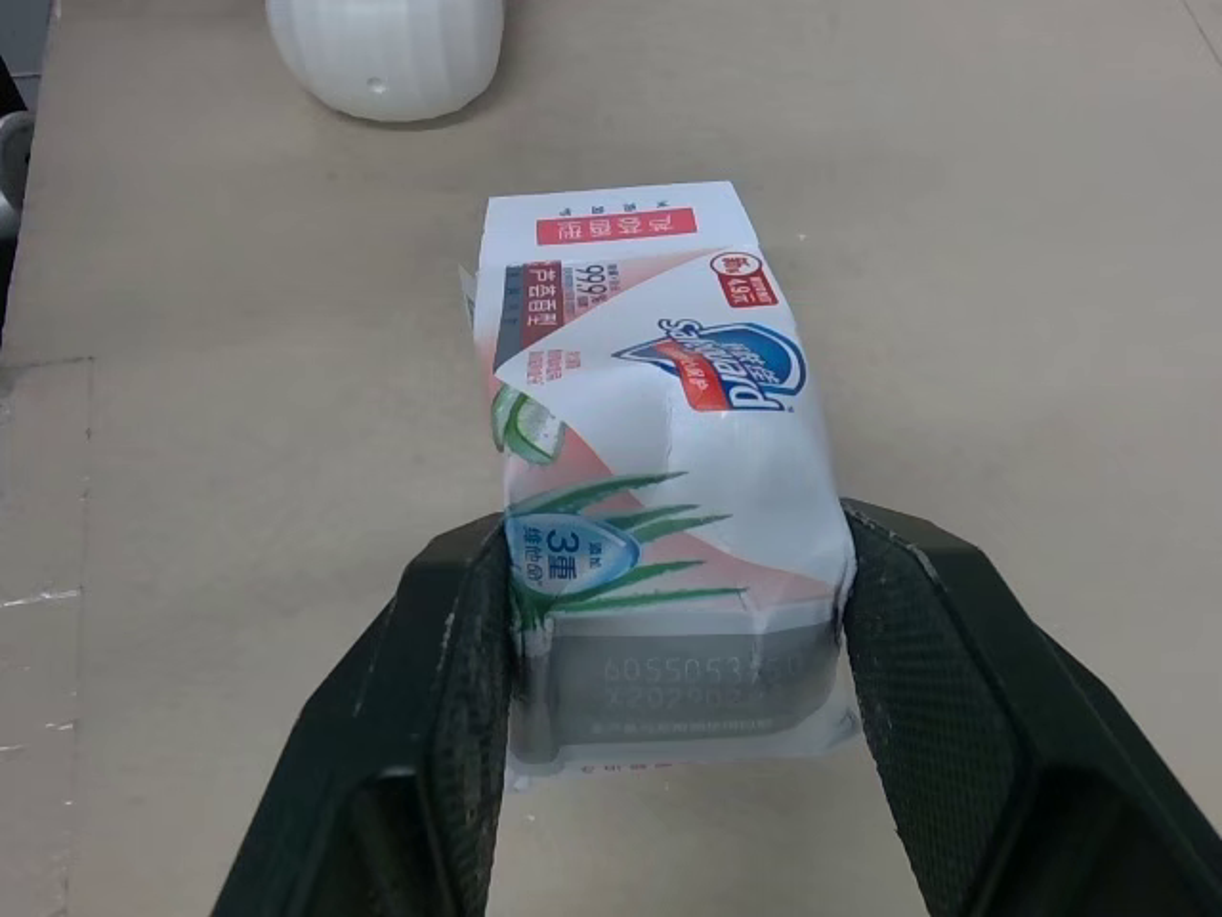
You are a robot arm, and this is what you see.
need width of the pack
In centimetres, please.
4.0
What is the depth value of the pack in centimetres?
9.0
